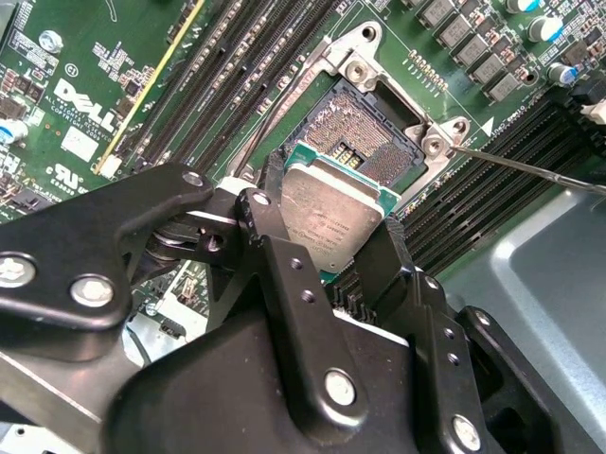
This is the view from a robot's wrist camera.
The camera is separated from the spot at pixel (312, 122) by 6.2 inches.
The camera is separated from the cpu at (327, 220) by 5.6 inches.
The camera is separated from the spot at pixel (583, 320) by 5.6 inches.
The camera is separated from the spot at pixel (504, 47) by 5.7 inches.
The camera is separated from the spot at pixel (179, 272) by 8.0 inches.
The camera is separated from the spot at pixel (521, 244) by 7.3 inches.
